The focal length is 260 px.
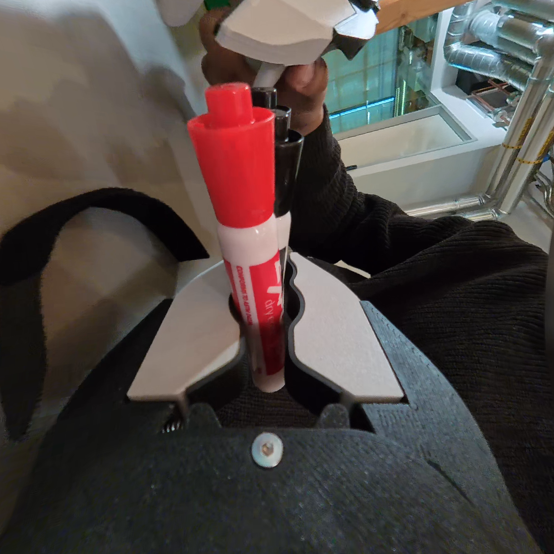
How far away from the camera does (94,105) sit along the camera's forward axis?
113mm

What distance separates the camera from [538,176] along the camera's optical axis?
2680 mm

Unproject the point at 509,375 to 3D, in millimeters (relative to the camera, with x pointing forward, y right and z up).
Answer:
(237, 205, -87)

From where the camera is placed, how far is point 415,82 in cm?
405.1

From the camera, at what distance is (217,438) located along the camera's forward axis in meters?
0.052

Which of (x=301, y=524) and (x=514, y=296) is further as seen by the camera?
(x=514, y=296)

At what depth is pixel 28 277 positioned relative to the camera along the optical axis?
6.8cm

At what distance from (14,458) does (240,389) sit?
6.4cm

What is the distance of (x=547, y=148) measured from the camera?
7.098 ft

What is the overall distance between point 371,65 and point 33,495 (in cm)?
608.6

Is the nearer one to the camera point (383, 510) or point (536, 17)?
point (383, 510)

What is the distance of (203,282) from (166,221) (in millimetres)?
52

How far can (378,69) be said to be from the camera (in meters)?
4.591

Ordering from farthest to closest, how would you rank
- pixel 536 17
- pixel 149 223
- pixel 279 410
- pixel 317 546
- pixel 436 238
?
1. pixel 536 17
2. pixel 436 238
3. pixel 279 410
4. pixel 149 223
5. pixel 317 546

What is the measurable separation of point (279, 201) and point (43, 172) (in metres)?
0.083

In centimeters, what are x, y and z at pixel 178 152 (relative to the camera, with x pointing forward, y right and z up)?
(17.7, -6.9, 8.7)

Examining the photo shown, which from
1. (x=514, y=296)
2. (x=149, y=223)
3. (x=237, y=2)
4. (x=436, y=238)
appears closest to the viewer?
(x=237, y=2)

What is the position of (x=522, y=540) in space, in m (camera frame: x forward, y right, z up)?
(0.045, 0.040, -0.043)

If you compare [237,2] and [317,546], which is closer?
[317,546]

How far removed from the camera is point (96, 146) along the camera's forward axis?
0.367 ft

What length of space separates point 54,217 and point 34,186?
0.019 metres

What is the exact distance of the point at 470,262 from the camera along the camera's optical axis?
308mm

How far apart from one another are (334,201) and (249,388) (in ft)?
0.850
